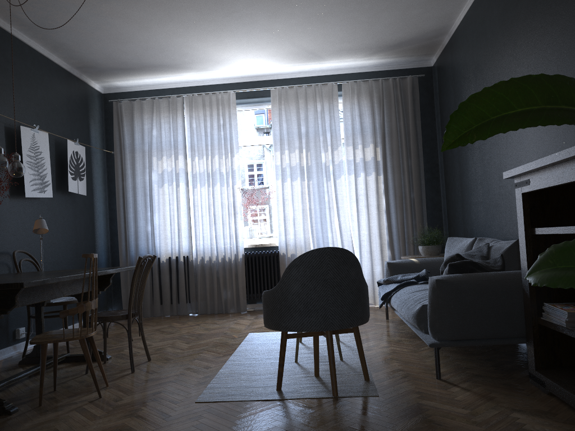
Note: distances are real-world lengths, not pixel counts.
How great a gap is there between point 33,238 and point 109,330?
1.28 metres

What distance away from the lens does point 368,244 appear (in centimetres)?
610

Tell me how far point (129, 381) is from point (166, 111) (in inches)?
157

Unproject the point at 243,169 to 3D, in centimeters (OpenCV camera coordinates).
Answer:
(-59, -72, 663)

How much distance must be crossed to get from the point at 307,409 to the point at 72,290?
1.97m

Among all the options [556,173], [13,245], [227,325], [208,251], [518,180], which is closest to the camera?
[556,173]

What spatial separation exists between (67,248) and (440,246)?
401 cm

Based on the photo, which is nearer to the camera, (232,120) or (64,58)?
(64,58)

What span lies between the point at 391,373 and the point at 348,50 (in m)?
3.94

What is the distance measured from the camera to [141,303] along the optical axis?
3.75m

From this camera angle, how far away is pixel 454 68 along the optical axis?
5.32 metres

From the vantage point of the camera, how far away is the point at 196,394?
114 inches

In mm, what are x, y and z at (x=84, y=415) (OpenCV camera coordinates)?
(-1074, 1014, 2634)

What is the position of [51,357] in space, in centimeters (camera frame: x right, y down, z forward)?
(-187, 107, 395)

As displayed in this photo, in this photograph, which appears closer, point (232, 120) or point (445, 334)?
point (445, 334)

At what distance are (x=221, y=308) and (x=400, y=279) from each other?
8.51 feet

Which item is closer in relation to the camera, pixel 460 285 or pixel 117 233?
pixel 460 285

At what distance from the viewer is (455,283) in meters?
2.83

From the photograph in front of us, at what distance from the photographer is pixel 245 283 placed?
245 inches

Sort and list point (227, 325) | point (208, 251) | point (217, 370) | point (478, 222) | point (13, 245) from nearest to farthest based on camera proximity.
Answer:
1. point (217, 370)
2. point (13, 245)
3. point (478, 222)
4. point (227, 325)
5. point (208, 251)

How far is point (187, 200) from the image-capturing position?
6264 mm

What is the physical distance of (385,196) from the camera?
606 cm

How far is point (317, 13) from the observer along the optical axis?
474 centimetres
